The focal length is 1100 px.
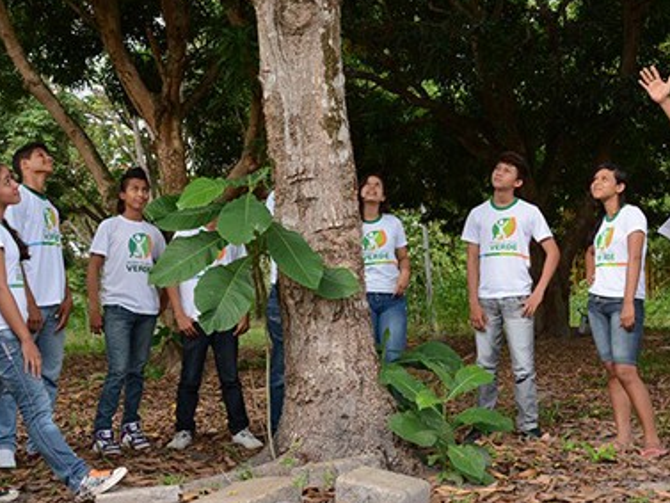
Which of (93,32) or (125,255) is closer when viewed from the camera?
(125,255)

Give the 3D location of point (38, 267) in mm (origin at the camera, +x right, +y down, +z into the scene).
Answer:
(-1705, 91, 6337)

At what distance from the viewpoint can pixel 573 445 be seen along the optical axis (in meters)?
6.13

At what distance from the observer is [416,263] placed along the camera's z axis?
82.6ft

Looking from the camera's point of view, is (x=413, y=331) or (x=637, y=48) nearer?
(x=637, y=48)

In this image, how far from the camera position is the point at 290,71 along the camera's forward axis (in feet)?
17.8

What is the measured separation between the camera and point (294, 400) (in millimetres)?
5446

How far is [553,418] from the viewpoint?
24.4ft

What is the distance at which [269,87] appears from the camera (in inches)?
216

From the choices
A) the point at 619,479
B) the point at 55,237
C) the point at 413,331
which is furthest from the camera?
the point at 413,331

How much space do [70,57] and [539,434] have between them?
8515 millimetres

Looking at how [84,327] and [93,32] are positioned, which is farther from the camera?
[84,327]

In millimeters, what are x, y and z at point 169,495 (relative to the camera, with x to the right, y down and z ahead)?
(-699, 1026, 4722)

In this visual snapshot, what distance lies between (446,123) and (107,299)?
8.00m

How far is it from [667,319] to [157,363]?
1140cm

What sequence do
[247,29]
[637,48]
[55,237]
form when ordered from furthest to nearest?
[637,48] > [247,29] > [55,237]

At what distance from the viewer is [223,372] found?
6.77 meters

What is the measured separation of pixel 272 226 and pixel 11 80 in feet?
33.3

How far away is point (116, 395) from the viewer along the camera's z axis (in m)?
6.66

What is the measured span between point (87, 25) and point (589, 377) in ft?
21.8

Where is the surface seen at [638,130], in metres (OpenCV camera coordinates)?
(3.83, -1.53, 13.90)

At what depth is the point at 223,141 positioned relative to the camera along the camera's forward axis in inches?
601

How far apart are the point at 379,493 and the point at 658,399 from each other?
455 cm
